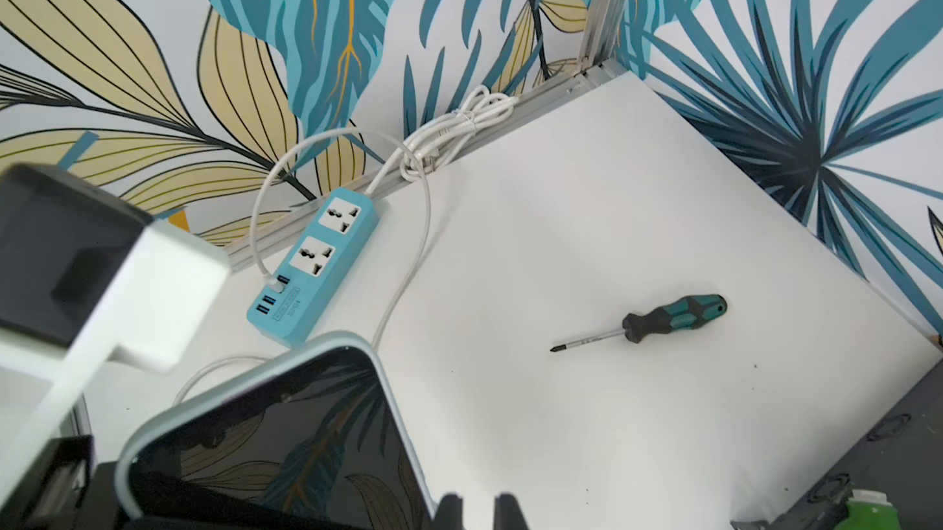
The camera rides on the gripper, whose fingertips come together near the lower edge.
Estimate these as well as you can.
Looking down the gripper's axis, the fingertips are behind the blue power strip at (290, 304) by 11.2 inches.
With respect to the gripper tips, the lateral displacement of the blue power strip at (290, 304) is 6.9 inches left.
